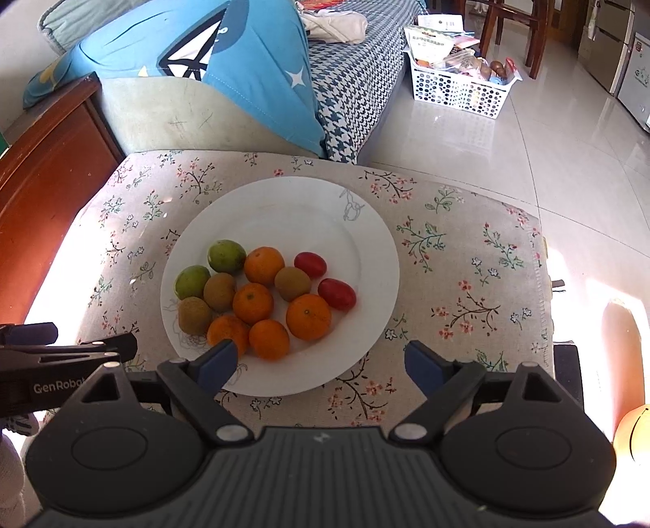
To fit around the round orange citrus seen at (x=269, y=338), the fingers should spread 2.6 cm.
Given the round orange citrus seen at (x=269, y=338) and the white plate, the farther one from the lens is the white plate.
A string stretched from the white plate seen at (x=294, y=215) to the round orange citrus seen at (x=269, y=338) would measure 12.6 cm.
